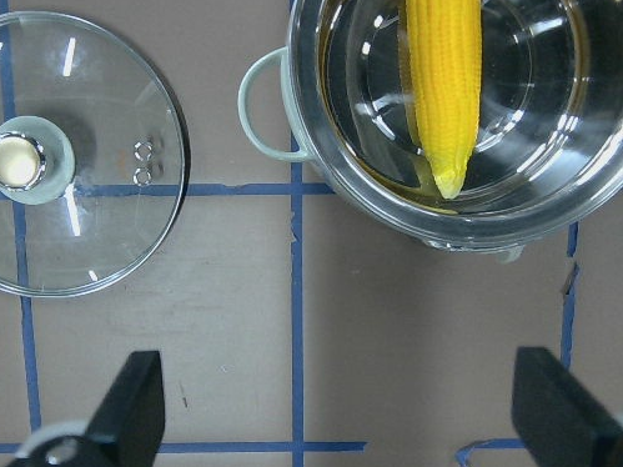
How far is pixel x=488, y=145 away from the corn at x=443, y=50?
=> Close to 9.3 cm.
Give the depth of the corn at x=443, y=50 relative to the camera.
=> About 39.8 cm.
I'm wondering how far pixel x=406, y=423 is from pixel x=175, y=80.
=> approx 36.5 cm
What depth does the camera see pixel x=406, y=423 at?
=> Depth: 53.7 cm.
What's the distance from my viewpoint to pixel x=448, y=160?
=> Looks like 42.1 cm.
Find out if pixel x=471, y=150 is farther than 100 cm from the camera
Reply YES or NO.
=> NO.
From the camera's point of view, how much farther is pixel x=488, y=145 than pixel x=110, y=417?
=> Looks like 34.2 cm.
